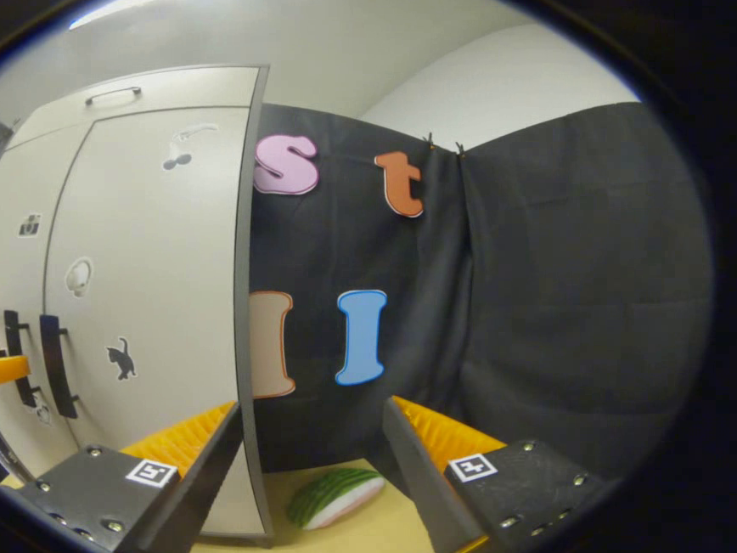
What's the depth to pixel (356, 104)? It's about 72.4 inches away.
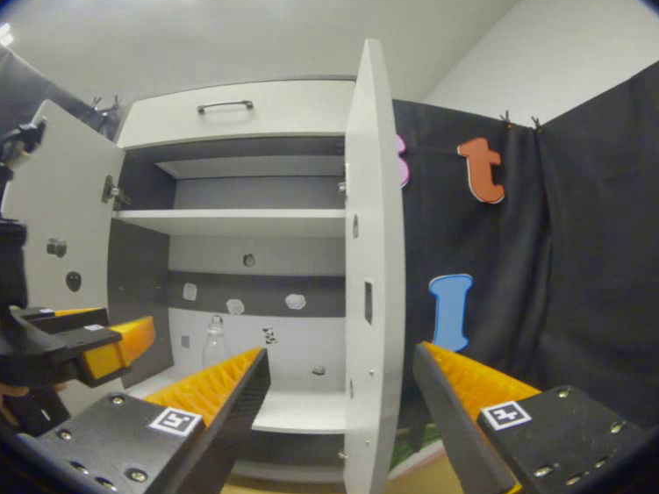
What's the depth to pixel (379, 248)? It's about 8.6 inches away.
